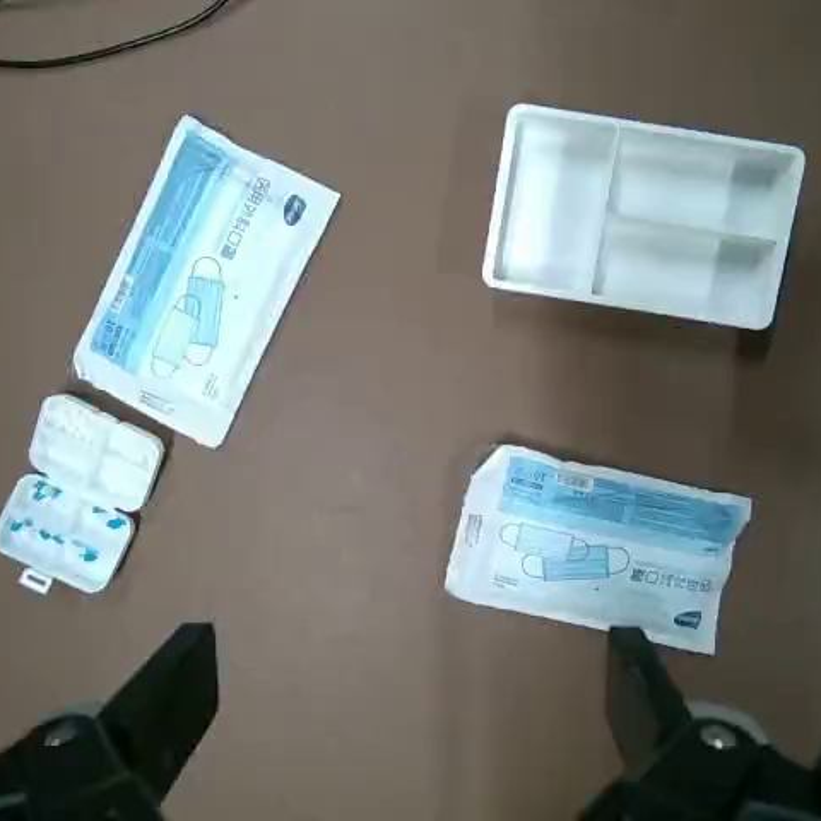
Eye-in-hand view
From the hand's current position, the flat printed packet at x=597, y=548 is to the right.
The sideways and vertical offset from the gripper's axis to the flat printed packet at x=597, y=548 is 5.0 inches to the right and 4.4 inches down.
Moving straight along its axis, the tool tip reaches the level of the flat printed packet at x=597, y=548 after 16.0 inches.
